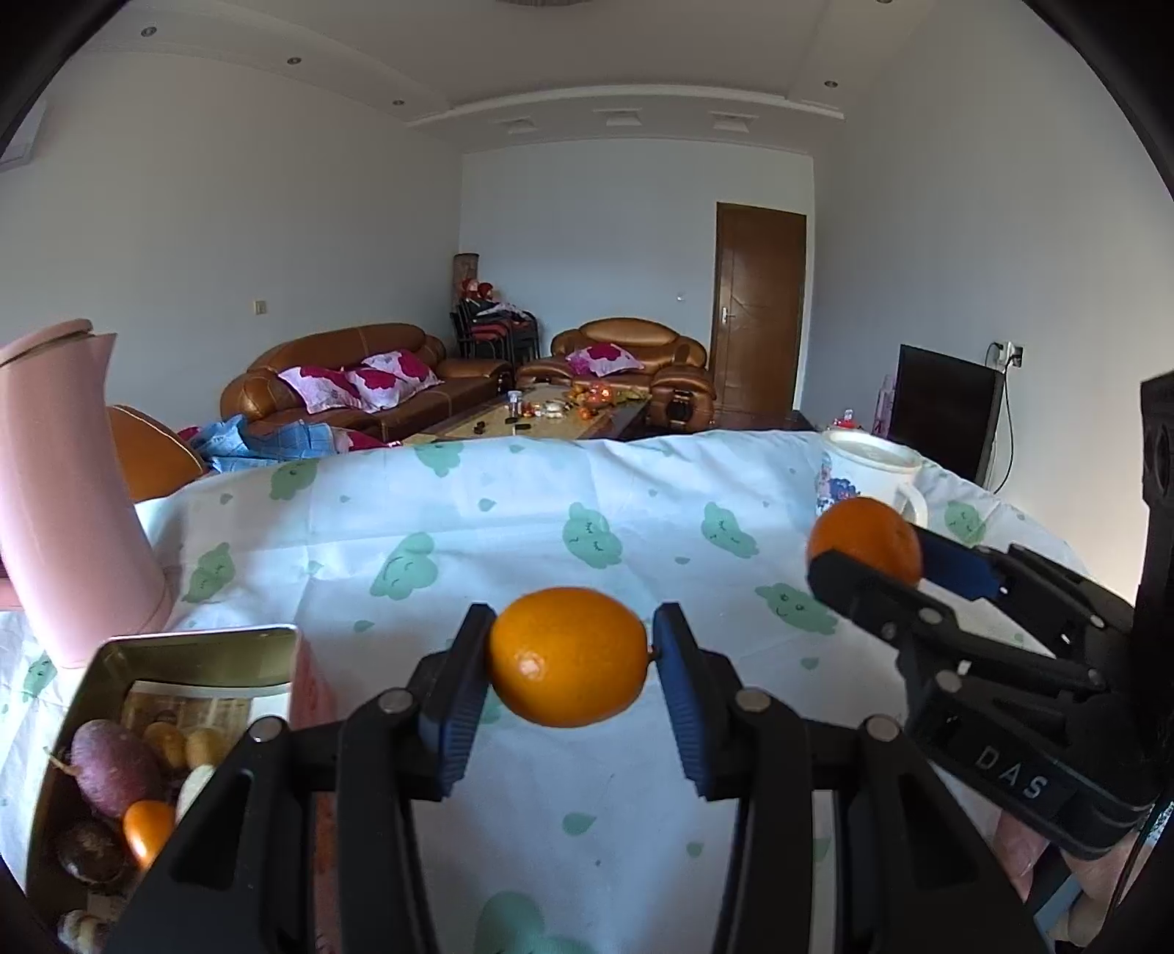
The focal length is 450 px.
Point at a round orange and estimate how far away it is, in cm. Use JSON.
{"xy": [569, 650], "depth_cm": 9.4}
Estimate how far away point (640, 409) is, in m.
2.175
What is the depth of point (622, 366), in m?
3.352
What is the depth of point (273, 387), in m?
1.962
